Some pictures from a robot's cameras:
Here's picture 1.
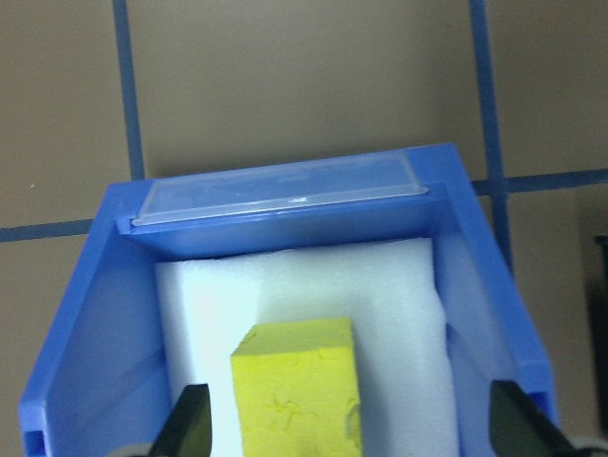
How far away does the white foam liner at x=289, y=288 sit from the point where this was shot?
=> 0.279 meters
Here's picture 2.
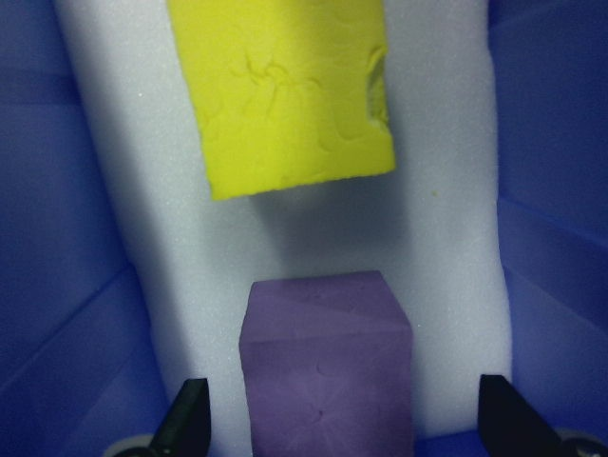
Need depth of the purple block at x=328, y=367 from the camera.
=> 0.152 meters
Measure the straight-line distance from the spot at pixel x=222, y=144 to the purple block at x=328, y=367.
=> 0.082 meters
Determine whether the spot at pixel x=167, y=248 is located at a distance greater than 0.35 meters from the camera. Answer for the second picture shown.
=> no
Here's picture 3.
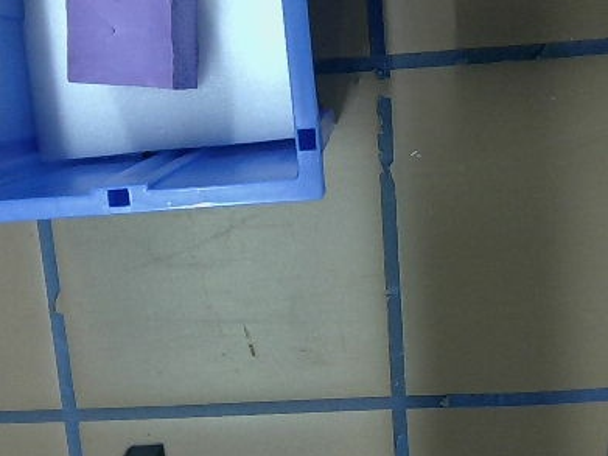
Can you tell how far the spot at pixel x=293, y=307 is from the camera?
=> 0.509 meters
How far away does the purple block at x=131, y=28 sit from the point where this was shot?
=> 0.385 meters
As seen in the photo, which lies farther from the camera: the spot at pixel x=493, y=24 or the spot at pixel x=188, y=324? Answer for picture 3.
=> the spot at pixel x=188, y=324
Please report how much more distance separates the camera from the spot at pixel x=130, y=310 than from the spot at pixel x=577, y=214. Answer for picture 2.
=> 0.050 meters
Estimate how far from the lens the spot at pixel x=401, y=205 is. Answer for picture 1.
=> 0.236 meters
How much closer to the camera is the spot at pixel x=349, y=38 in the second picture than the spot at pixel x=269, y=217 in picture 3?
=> 0.371 meters
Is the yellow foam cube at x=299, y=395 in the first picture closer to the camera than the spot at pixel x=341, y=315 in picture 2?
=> no
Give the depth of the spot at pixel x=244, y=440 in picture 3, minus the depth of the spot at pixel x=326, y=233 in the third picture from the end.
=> 0.274 meters
